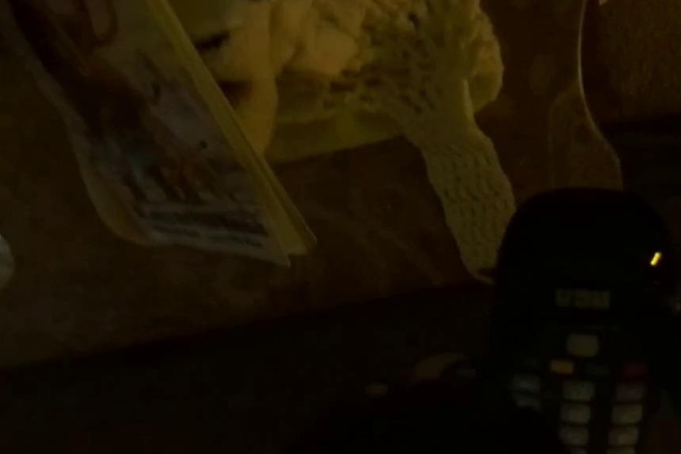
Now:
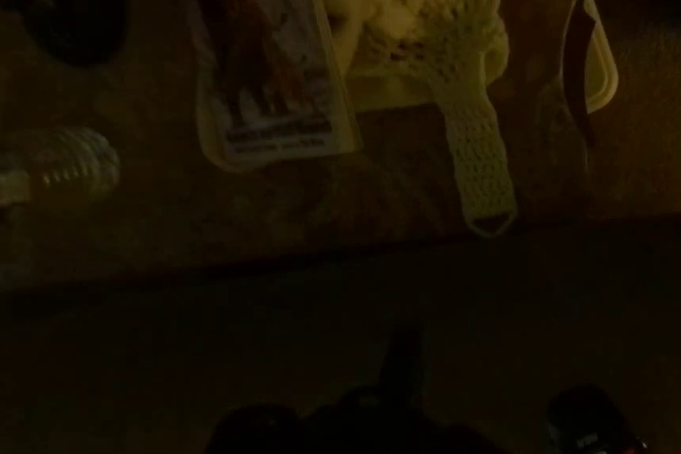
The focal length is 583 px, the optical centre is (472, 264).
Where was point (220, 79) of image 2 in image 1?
[97, 143]
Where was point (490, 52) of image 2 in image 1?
[476, 78]
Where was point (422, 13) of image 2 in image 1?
[365, 27]
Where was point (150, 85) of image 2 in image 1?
[7, 146]
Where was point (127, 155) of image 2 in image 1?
[14, 232]
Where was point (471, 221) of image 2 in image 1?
[475, 270]
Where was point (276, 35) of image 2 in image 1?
[152, 105]
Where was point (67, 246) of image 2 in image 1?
out of view
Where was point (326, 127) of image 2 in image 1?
[260, 230]
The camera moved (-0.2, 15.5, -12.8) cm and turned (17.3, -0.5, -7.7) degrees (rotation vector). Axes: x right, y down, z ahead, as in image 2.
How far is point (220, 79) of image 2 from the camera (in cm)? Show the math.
In image 1: (97, 143)
Lens distortion: small
Without the rotation = (97, 143) rotated by (-17.3, 0.5, 7.7) degrees = (122, 273)
Parallax in y = 273 - 79 = 194 px
Pixels from centre = 273 - 264 = 9 px
Depth = (focal length * move down - pixels from centre * move ahead) / parallax = (583 * 15.5 - 9 * (-12.8)) / 194 = (9036.5 - (-115.2)) / 194 = 9151.7 / 194 = 47.2 cm
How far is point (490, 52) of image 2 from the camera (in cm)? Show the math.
In image 1: (476, 78)
Lens distortion: small
Without the rotation = (476, 78) rotated by (-17.3, 0.5, 7.7) degrees = (493, 262)
Parallax in y = 262 - 52 = 210 px
Pixels from centre = 262 - 264 = -2 px
Depth = (focal length * move down - pixels from centre * move ahead) / parallax = (583 * 15.5 - (-2) * (-12.8)) / 210 = (9036.5 - 25.6) / 210 = 9010.9 / 210 = 42.9 cm
